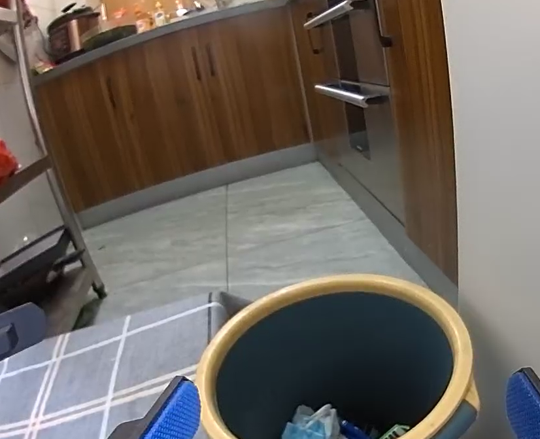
What is the distance between the spot at pixel (183, 169) and the blue face mask at pixel (312, 432), measured point to point? Answer in a sentence. -> It comes to 156.4 centimeters.
What is the true 3D distance from the grey checked cloth at pixel (93, 373) to the spot at pixel (503, 277)? Tell me briefly. -> About 48.8 centimeters, straight-line.
I need the actual distance from the spot at pixel (119, 25) to the spot at pixel (99, 305), not the on-screen one. Tell me briefly. -> About 125.8 centimeters apart.
Camera-to-blue face mask at pixel (312, 432) range? Tell me briefly. -> Maybe 40.4 centimeters.
